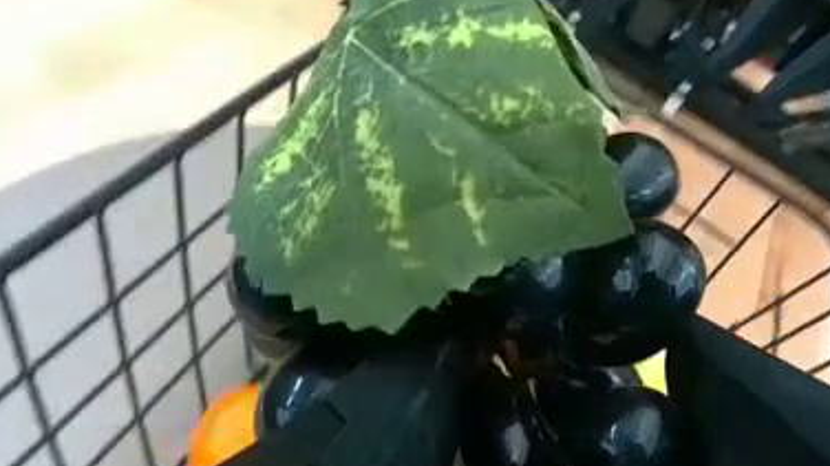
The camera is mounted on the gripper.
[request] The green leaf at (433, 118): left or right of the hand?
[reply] Should be left.
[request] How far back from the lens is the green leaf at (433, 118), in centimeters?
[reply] Close to 8.9 centimeters.
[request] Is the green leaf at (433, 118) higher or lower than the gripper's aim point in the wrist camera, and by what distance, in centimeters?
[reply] Approximately 3.8 centimeters up.
